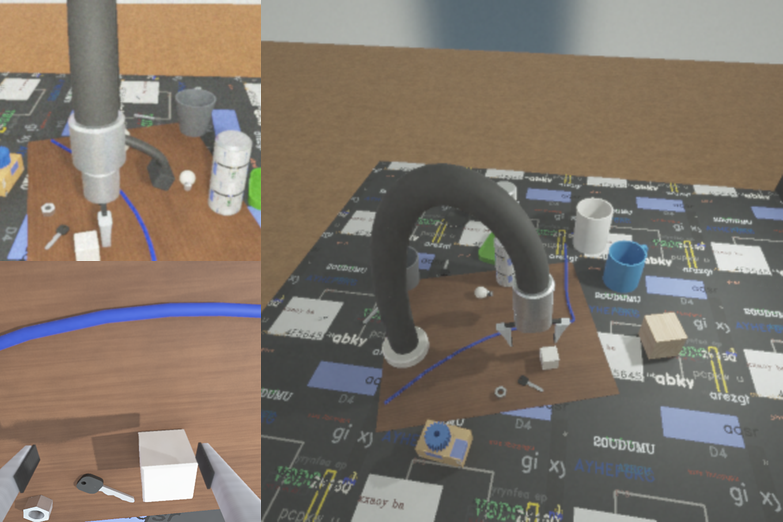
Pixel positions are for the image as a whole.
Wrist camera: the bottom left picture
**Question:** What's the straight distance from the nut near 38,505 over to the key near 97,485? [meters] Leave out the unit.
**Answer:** 0.049

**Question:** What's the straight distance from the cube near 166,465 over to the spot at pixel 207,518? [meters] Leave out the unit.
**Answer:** 0.131

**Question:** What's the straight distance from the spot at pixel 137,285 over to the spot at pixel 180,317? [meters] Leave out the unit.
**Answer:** 0.026

